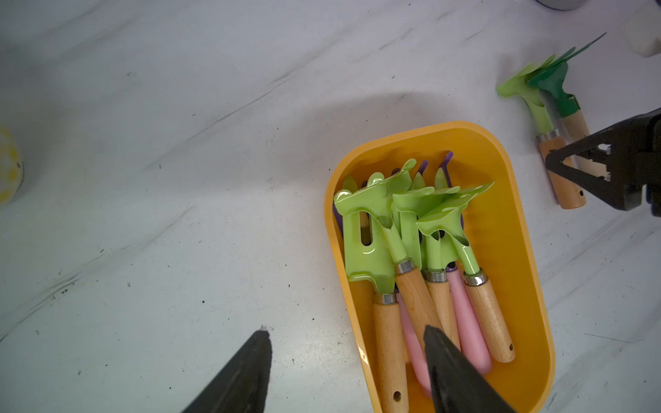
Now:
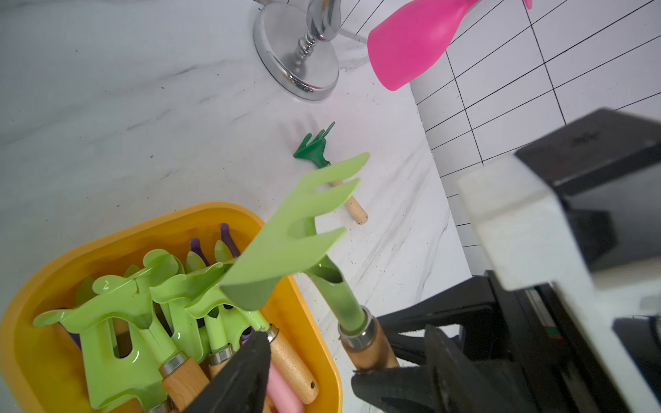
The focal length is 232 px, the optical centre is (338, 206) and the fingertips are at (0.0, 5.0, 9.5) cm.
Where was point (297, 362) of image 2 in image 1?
[500, 317]
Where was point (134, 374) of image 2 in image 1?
[371, 262]
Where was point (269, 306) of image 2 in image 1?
[472, 249]
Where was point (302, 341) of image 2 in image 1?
[506, 299]
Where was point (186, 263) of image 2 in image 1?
[414, 182]
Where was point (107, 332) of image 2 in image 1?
[358, 222]
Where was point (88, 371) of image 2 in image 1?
[345, 247]
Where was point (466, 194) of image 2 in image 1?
out of view
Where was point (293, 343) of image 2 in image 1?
[497, 297]
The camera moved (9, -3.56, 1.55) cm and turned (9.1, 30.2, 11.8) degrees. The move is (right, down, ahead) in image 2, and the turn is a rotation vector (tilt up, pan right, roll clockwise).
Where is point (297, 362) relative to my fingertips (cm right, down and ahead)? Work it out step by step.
Same point in image 1: (500, 317)
Lens distortion: small
With the camera's turn undone = (500, 317) rotated by (-9.1, -30.2, -11.8) degrees = (382, 317)
Parallax in x = 382 − 297 = 85 px
Pixels from centre = 382 − 338 = 44 px
Depth = (focal length × move right − pixels from centre × move ahead) ÷ parallax = (232 × 9 − 44 × 1.55) ÷ 85 = (2088 − 68.2) ÷ 85 = 2019.8 ÷ 85 = 23.8 cm
Right of the camera ≈ -4.2 cm
Down from the camera ≈ 15.0 cm
Offset = (right, down, depth) − fingertips = (-4.2, 15.0, 23.8) − (0.0, 5.0, 9.5) = (-4.2, 10.0, 14.3) cm
Between the fingers? no
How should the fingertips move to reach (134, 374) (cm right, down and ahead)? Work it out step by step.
Same point in image 1: (371, 262)
Lens distortion: small
With the camera's turn undone = (371, 262) rotated by (-9.1, -30.2, -11.8) degrees = (260, 312)
Parallax in x = 260 − 134 = 126 px
Pixels from centre = 260 − 338 = -78 px
Depth = (focal length × move right − pixels from centre × move ahead) ÷ parallax = (232 × 9 − (-78) × 1.55) ÷ 126 = (2088 − (-120.9)) ÷ 126 = 2208.9 ÷ 126 = 17.5 cm
Right of the camera ≈ -15.5 cm
Down from the camera ≈ 12.0 cm
Offset = (right, down, depth) − fingertips = (-15.5, 12.0, 17.5) − (0.0, 5.0, 9.5) = (-15.5, 7.0, 8.0) cm
Between the fingers? no
